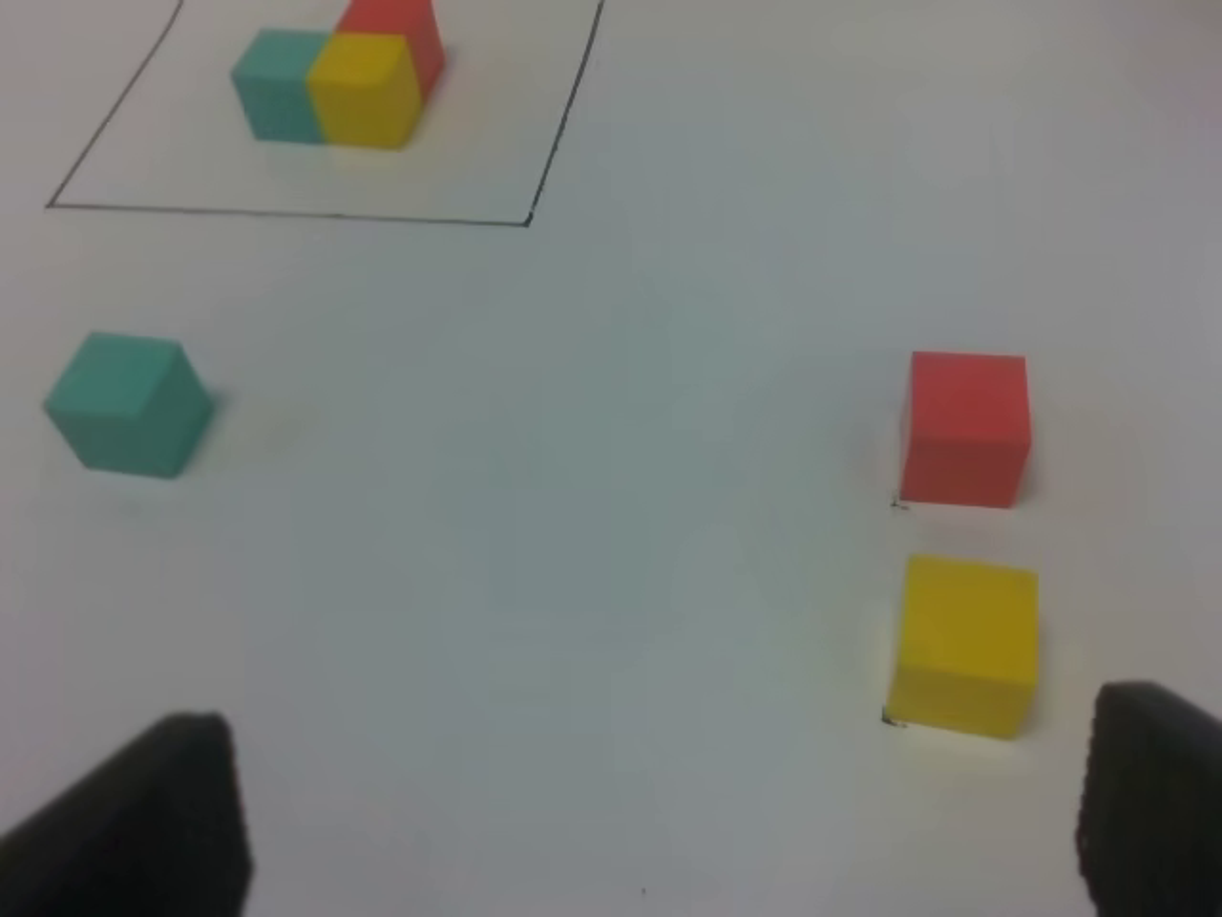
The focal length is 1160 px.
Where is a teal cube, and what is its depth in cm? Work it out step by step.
Location: (126, 404)
Endpoints: (121, 473), (138, 337)
Size in pixels = √((138 - 121)² + (473 - 337)²) = 137 px
Physical size ≈ 5.6 cm
Depth = focal length · physical size / size in pixels = 1160 · 5.6 / 137 = 47.4 cm
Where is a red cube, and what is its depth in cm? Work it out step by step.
Location: (969, 428)
Endpoints: (962, 505), (972, 355)
Size in pixels = √((972 - 962)² + (505 - 355)²) = 150 px
Physical size ≈ 5.5 cm
Depth = focal length · physical size / size in pixels = 1160 · 5.5 / 150 = 42.5 cm
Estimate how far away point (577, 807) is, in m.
0.372
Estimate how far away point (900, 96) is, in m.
0.595
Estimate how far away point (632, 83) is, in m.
0.621
